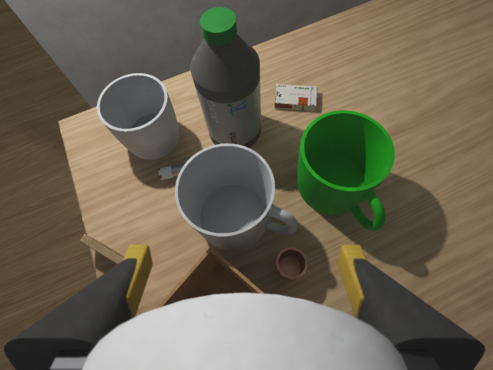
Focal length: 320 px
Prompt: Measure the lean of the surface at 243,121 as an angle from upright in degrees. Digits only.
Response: 0

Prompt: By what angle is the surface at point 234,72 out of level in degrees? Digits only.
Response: 57

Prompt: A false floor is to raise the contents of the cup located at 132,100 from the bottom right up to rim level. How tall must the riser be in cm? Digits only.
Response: 7

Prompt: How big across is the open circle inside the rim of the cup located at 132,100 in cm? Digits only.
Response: 7

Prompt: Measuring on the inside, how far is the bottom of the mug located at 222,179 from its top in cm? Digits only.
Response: 8

